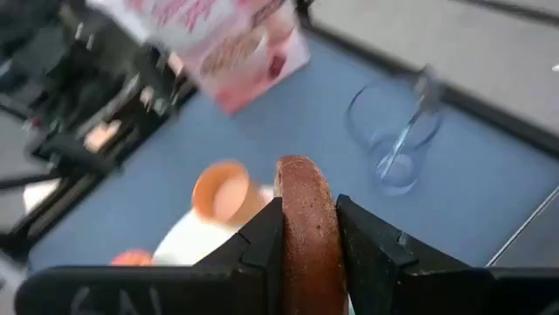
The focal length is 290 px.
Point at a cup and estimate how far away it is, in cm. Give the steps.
Pixel: (228, 198)
Endpoints: (200, 215), (249, 178)
Apparent size = √((249 - 200)² + (215 - 178)²) = 61 px
Physical size ≈ 7.7 cm
Distance = focal length × physical size / apparent size = 290 × 7.7 / 61 = 36.6 cm
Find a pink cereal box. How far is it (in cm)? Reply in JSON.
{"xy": [236, 39], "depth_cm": 44.9}
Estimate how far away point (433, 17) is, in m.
0.483
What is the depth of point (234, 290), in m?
0.038
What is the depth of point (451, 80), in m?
0.416
